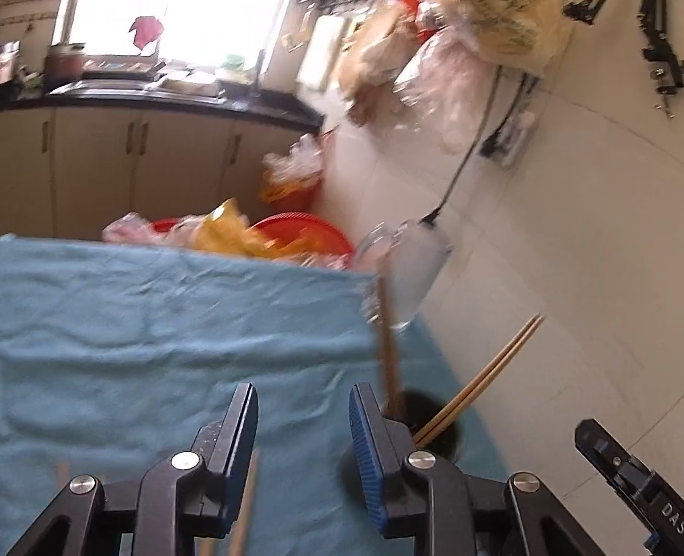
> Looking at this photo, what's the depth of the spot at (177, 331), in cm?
around 36.7 cm
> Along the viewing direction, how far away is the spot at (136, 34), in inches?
around 42.1 in
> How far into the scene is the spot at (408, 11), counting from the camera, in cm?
around 62.7 cm
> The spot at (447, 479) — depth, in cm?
around 7.1 cm
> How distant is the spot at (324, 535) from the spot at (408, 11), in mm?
around 937 mm
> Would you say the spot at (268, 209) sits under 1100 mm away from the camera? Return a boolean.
false
